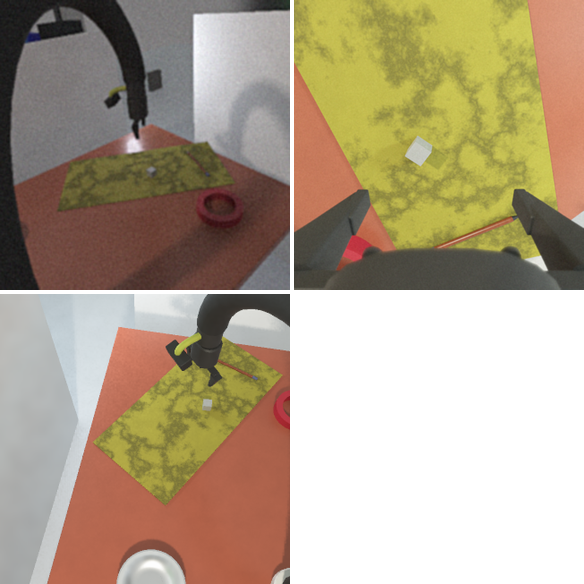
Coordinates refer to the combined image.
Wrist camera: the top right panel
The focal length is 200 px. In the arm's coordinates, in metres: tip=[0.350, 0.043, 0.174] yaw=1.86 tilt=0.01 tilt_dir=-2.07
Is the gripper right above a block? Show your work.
Block: at (419, 150)
Spot straight below the gripper: (441, 127)
Gap right in the image ~ -0.025 m
Gap up in the image ~ -0.021 m
Image right, in the arm's axes = (cos(yaw), sin(yaw)) = (cos(1.86), sin(1.86)) = (-0.285, 0.958)
Image up, in the arm's axes = (-sin(yaw), cos(yaw)) = (-0.958, -0.285)
Move = gap right * image right + gap up * image up = -0.025 * (-0.285, 0.958) + (-0.021) * (-0.958, -0.285) = (0.027, -0.018) m
New position = tip + move = (0.350, 0.043) + (0.027, -0.018) = (0.377, 0.025) m
Distance to move = sqrt(0.027**2 + (-0.018)**2) = 0.032 m
Lined up (within 0.02 m)? 0.032 >= 0.02, so no
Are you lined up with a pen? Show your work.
Pen: at (477, 232)
Spot straight below the gripper: (441, 127)
Gap right in the image ~ 0.049 m
Gap up in the image ~ -0.149 m
Image right, in the arm's axes = (cos(yaw), sin(yaw)) = (cos(1.86), sin(1.86)) = (-0.285, 0.958)
Image up, in the arm's axes = (-sin(yaw), cos(yaw)) = (-0.958, -0.285)
Move = gap right * image right + gap up * image up = 0.049 * (-0.285, 0.958) + (-0.149) * (-0.958, -0.285) = (0.129, 0.089) m
New position = tip + move = (0.350, 0.043) + (0.129, 0.089) = (0.479, 0.132) m
Distance to move = sqrt(0.129**2 + 0.089**2) = 0.157 m
Lined up (within 0.02 m)? 0.157 >= 0.02, so no
